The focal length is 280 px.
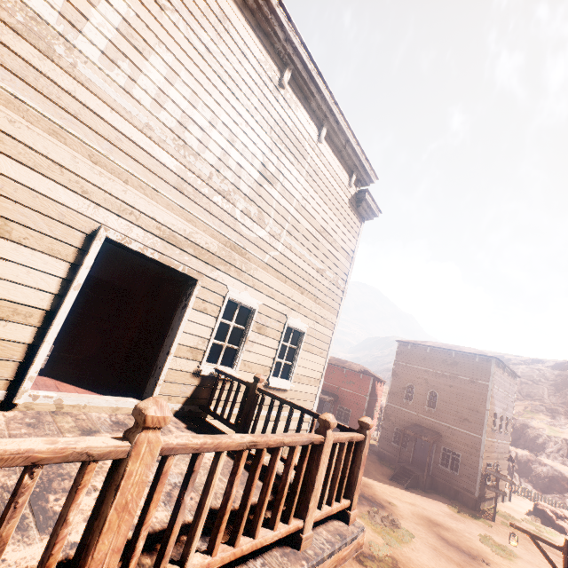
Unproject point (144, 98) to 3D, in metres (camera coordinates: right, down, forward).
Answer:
(-2.06, -2.74, 4.19)

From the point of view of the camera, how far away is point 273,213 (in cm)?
644

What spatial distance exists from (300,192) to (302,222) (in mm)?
737

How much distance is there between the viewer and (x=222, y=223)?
5.40 metres

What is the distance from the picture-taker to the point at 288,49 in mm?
6109

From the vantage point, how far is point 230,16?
17.0 ft

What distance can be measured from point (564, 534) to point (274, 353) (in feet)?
101

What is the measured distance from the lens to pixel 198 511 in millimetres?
1729

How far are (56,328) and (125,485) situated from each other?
10.0 feet

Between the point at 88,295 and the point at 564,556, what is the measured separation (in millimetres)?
16995

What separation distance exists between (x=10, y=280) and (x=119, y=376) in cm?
326

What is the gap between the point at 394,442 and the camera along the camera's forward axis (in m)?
25.7

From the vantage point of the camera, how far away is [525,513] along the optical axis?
23.7 m

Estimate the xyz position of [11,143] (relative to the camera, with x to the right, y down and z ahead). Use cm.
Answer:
(-305, -157, 318)

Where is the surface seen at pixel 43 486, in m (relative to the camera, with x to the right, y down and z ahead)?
(-1.93, 1.63, 2.28)

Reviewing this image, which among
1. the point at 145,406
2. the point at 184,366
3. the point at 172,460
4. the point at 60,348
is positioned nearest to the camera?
the point at 145,406

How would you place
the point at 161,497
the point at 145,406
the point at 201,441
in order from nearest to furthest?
the point at 145,406
the point at 201,441
the point at 161,497

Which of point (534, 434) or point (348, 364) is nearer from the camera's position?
point (348, 364)

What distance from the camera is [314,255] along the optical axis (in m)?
7.77

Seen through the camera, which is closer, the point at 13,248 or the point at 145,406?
the point at 145,406

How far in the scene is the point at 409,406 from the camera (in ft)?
84.4

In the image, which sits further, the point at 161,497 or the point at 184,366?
the point at 184,366

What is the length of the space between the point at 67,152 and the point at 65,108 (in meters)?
0.52
